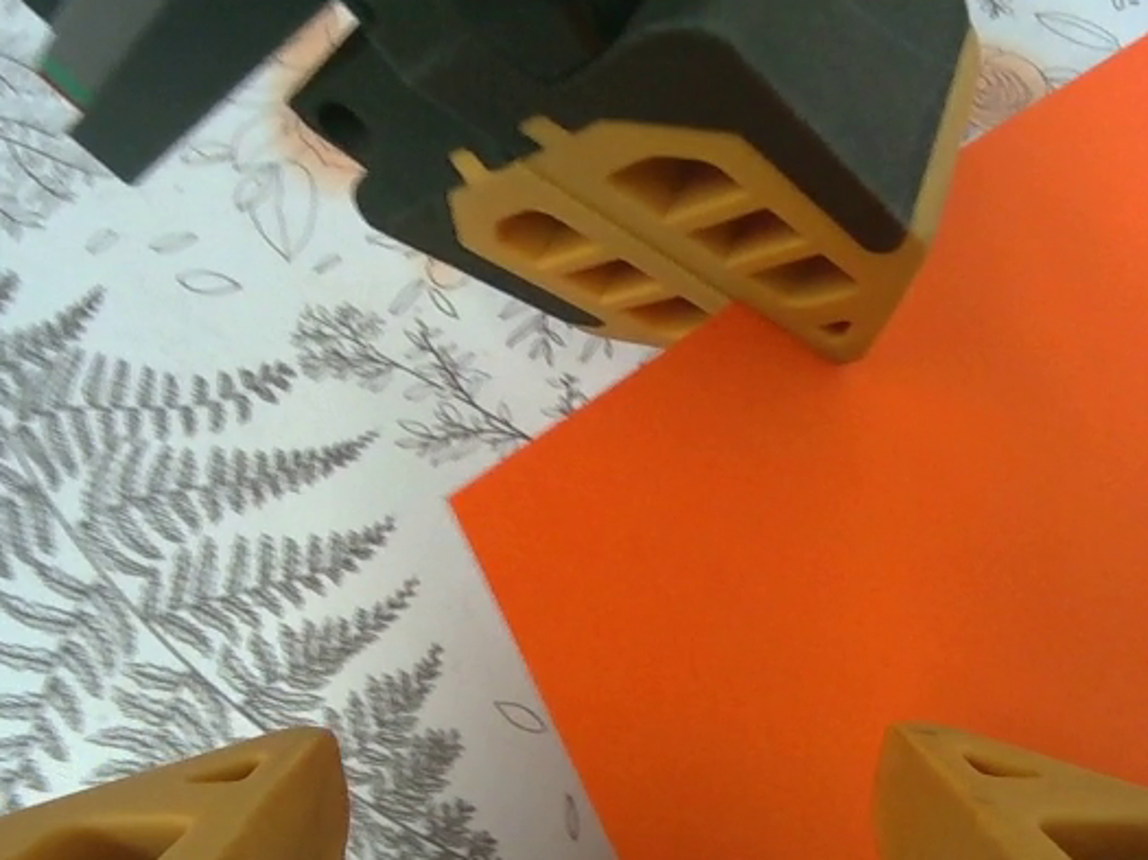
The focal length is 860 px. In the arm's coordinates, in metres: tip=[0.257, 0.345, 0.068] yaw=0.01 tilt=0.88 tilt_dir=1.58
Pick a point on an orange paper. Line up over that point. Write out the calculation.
Orange paper: at (1020, 528)
Spot straight below the gripper: (608, 795)
Error right in the picture ≈ 0.064 m
Error up in the picture ≈ 0.038 m
Picture right, in the arm's axes = (cos(yaw), sin(yaw)) = (cos(0.01), sin(0.01)) = (1.000, 0.010)
Picture up, in the arm's axes = (-sin(yaw), cos(yaw)) = (-0.010, 1.000)
Move = error right · picture right + error up · picture up = 0.064 · (1.000, 0.010) + 0.038 · (-0.010, 1.000) = (0.064, 0.039) m
Target = tip + move = (0.257, 0.345) + (0.064, 0.039) = (0.321, 0.384) m
Distance to move = √(0.064² + 0.039²) = 0.075 m
Lined up before the move (within 0.02 m)? 0.075 ≥ 0.02, so no
